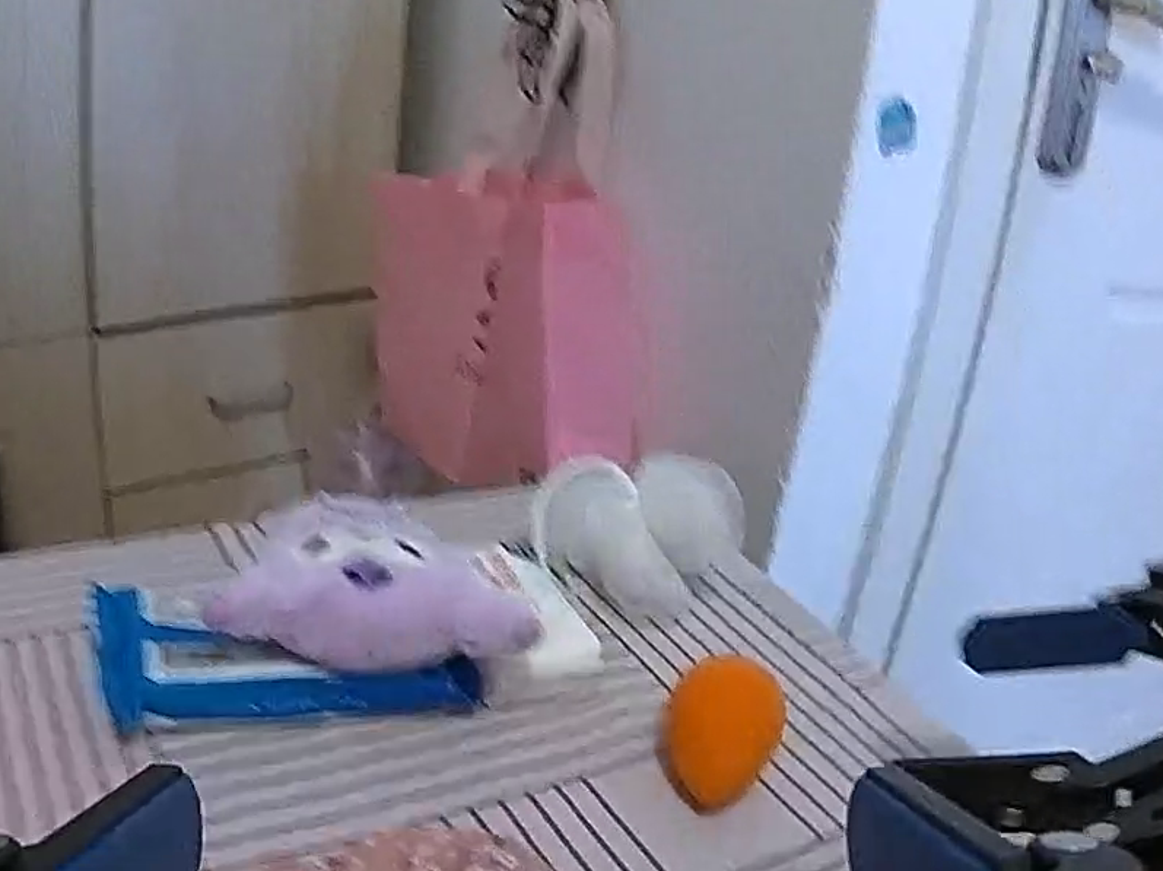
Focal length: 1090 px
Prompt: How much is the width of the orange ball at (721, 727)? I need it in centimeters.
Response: 3.8 cm

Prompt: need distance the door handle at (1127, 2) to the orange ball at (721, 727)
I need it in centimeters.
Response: 59.4 cm

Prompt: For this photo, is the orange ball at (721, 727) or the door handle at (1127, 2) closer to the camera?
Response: The orange ball

